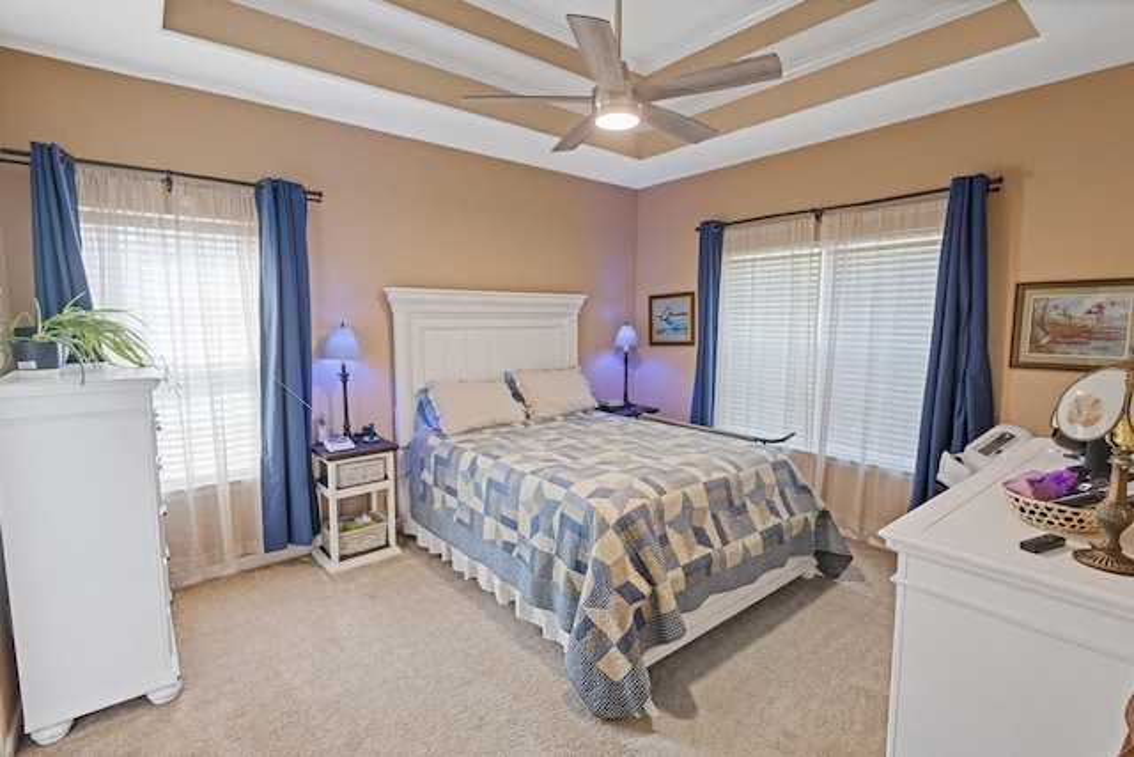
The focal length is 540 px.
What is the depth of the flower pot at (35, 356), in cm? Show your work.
Edge pixels: (11, 354), (61, 354)
True span ≈ 19.2 cm
Apparent span = 61 − 11 = 50 px
Distance from the camera = focal length × true span ÷ apparent span = 540 × 19.2 ÷ 50 = 207.4 cm
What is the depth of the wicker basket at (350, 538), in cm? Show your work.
Edge pixels: (321, 544), (386, 525)
True span ≈ 42.1 cm
Apparent span = √((386 − 321)² + (544 − 525)²) = 68 px
Distance from the camera = focal length × true span ÷ apparent span = 540 × 42.1 ÷ 68 = 334.3 cm
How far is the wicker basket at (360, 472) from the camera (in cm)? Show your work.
Edge pixels: (335, 476), (385, 469)
True span ≈ 30.6 cm
Apparent span = √((385 − 335)² + (476 − 469)²) = 50 px
Distance from the camera = focal length × true span ÷ apparent span = 540 × 30.6 ÷ 50 = 330.5 cm
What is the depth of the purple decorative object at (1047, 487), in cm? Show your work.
Edge pixels: (1007, 489), (1078, 483)
True span ≈ 20.1 cm
Apparent span = √((1078 − 1007)² + (489 − 483)²) = 71 px
Distance from the camera = focal length × true span ÷ apparent span = 540 × 20.1 ÷ 71 = 152.9 cm
